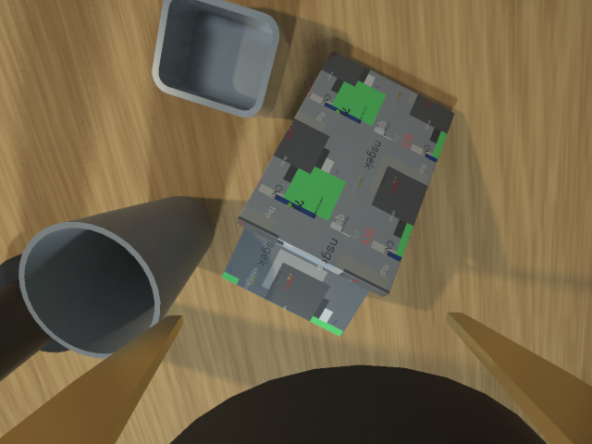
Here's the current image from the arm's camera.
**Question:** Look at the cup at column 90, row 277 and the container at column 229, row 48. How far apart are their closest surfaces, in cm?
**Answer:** 6.8

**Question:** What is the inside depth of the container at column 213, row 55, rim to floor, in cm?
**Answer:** 3.6

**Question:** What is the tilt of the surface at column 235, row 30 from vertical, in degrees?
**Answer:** 90

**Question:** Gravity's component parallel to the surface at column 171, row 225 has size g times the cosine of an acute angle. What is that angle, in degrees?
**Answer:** 6

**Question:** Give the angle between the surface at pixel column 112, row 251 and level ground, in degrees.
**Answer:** 84

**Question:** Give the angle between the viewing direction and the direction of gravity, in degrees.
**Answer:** 18

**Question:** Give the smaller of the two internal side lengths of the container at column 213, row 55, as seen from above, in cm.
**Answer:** 4.8

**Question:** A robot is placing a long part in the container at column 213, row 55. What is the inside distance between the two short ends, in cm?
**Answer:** 6.0

